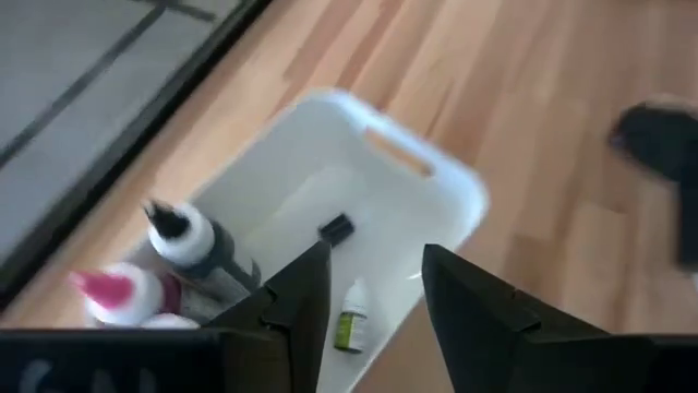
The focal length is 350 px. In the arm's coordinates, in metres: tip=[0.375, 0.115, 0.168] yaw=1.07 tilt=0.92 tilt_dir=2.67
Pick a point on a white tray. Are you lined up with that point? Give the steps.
White tray: at (437, 197)
Going straight down, the gripper lands at: (376, 351)
Error right in the image ≈ 0.044 m
Error up in the image ≈ 0.090 m
Image right, in the arm's axes = (cos(yaw), sin(yaw)) = (cos(1.07), sin(1.07)) = (0.480, 0.877)
Image up, in the arm's axes = (-sin(yaw), cos(yaw)) = (-0.877, 0.480)
Move = error right * image right + error up * image up = 0.044 * (0.480, 0.877) + 0.090 * (-0.877, 0.480) = (-0.058, 0.082) m
Target = tip + move = (0.375, 0.115) + (-0.058, 0.082) = (0.317, 0.197) m
Length of the move = sqrt((-0.058)^2 + 0.082^2) = 0.100 m
Lined up (within 0.02 m)? 0.100 >= 0.02, so no
